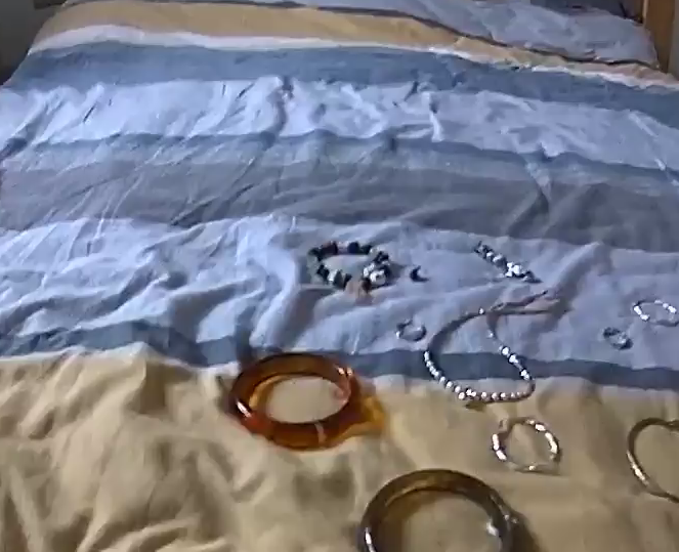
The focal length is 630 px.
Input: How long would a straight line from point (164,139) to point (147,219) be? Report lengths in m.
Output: 0.240
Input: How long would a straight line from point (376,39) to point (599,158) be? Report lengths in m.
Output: 0.787
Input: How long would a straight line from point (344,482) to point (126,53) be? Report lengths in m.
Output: 1.216
